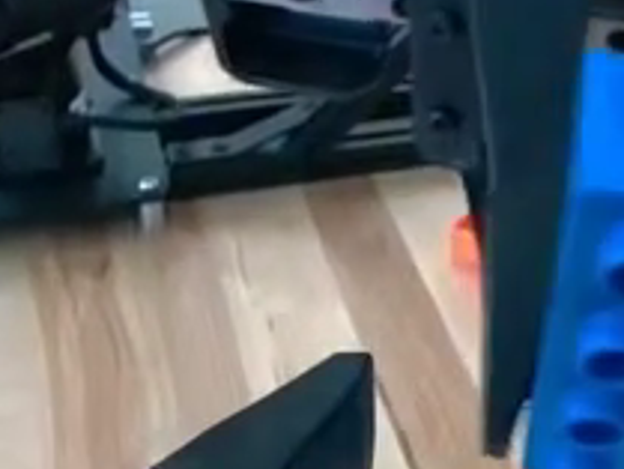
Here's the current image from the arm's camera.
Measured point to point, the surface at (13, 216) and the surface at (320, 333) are 16.6cm apart.
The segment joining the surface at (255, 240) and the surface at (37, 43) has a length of 14.0cm.
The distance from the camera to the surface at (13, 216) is 51.9cm.
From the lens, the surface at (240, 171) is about 55.5cm away.
